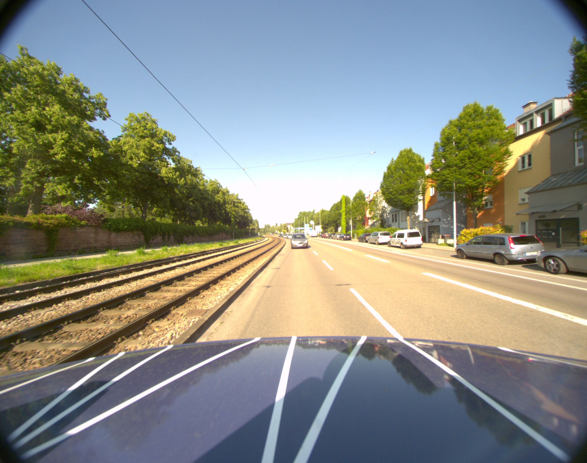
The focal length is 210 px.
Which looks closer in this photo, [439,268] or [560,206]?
[439,268]

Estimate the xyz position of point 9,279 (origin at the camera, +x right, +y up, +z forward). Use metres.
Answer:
(-8.83, -1.43, 6.38)

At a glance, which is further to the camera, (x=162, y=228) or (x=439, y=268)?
(x=162, y=228)

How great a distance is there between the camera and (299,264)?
35.4ft

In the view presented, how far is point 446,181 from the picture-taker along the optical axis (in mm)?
18157

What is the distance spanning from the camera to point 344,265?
1038 centimetres

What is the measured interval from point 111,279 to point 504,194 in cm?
2811

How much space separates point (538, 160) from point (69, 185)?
34.9m

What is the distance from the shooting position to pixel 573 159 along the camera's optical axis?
12.8 meters

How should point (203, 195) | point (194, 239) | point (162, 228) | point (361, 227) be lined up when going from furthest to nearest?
point (361, 227) → point (203, 195) → point (194, 239) → point (162, 228)

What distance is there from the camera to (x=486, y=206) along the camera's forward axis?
20.1m

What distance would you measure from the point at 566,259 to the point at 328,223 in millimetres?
65584

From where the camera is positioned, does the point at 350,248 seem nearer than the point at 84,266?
No

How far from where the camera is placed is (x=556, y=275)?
8001mm

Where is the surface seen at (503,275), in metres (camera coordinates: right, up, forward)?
(8.09, -1.61, 7.98)

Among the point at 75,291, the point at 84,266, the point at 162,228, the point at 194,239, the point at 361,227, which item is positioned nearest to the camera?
the point at 75,291

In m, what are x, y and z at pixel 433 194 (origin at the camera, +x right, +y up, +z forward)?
(18.84, 5.27, 28.03)

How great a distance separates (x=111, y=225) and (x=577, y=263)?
88.6 feet

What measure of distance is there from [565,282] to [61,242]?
25.4m

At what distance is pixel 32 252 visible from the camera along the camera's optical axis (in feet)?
39.1

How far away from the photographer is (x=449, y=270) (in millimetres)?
8880

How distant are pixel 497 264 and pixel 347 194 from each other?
49.3 metres

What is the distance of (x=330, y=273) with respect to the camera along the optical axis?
8.37 meters
